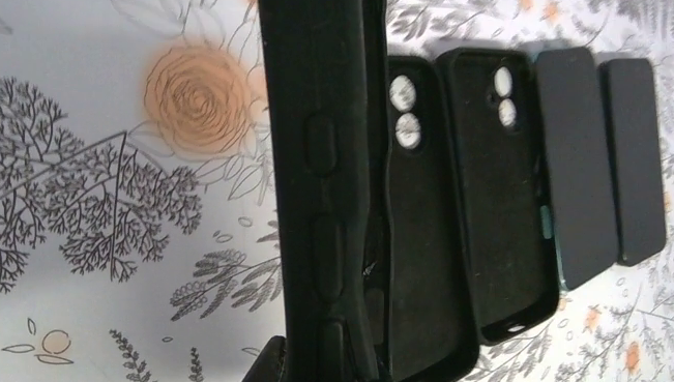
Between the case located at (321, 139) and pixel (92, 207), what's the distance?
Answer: Around 10.9 cm, point to point.
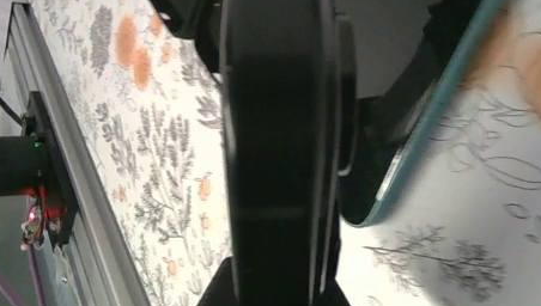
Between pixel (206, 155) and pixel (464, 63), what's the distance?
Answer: Around 17.2 cm, point to point.
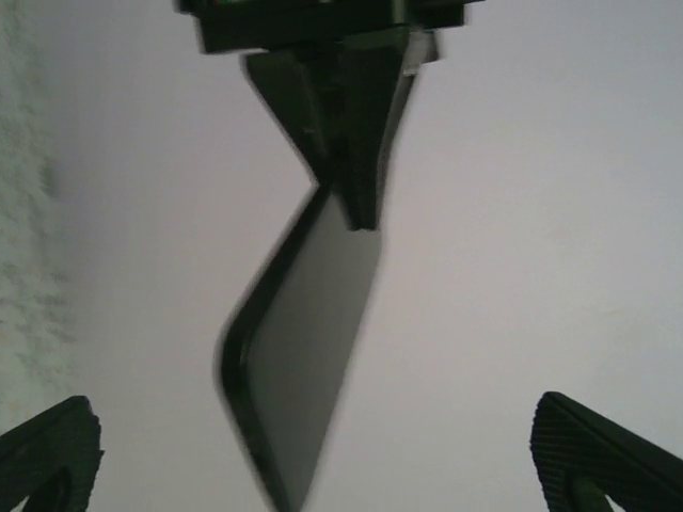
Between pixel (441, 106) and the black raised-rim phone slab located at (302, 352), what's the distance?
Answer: Around 54.7 cm, point to point.
